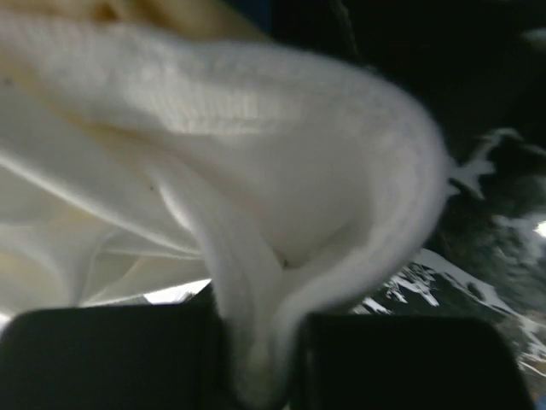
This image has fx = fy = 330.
Pixel (x=330, y=177) appears at a camera distance of 6 centimetres.
For pixel (x=77, y=244) versus pixel (x=241, y=280), closer to the camera is pixel (x=241, y=280).
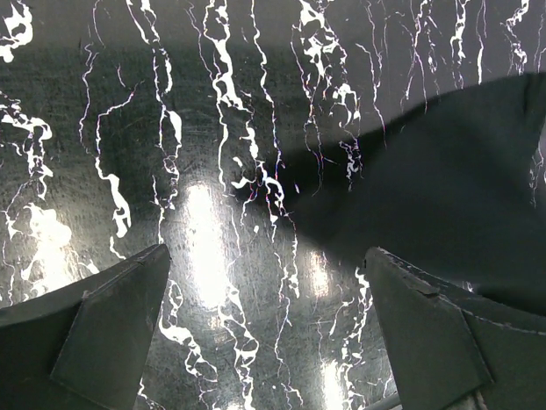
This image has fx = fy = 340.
Pixel (x=234, y=358) appears at a camera distance of 34 centimetres.
For pixel (x=118, y=198) versus pixel (x=429, y=373), closer to the camera is pixel (x=429, y=373).
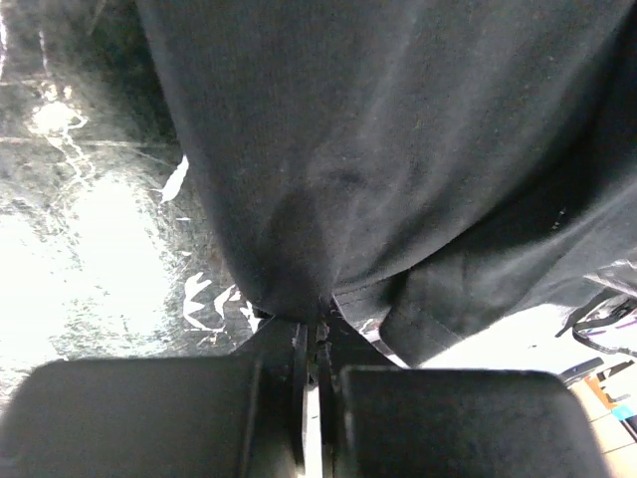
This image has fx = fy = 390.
Pixel (x=152, y=232) appears at a camera distance of 10 centimetres.
For pixel (x=118, y=306) versus pixel (x=192, y=86), closer to the camera is pixel (x=192, y=86).
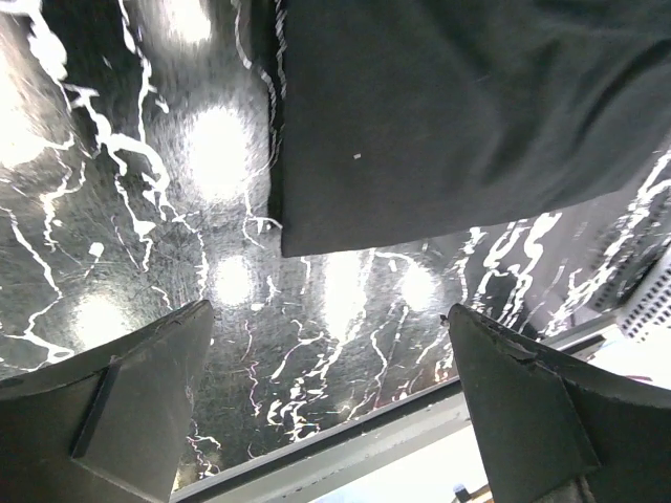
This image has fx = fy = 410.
Pixel (x=28, y=386) appears at a camera distance of 7 centimetres.
For pixel (x=483, y=124) versus pixel (x=7, y=134), closer to the camera is pixel (x=7, y=134).
